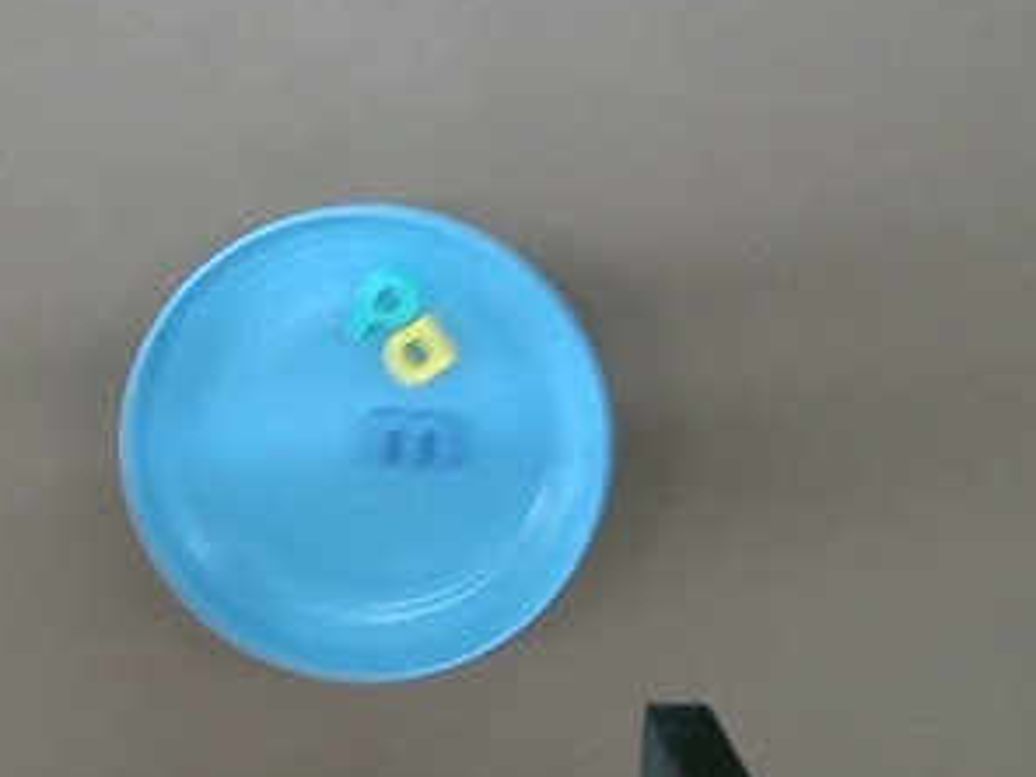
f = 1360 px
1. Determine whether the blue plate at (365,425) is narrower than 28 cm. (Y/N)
Y.
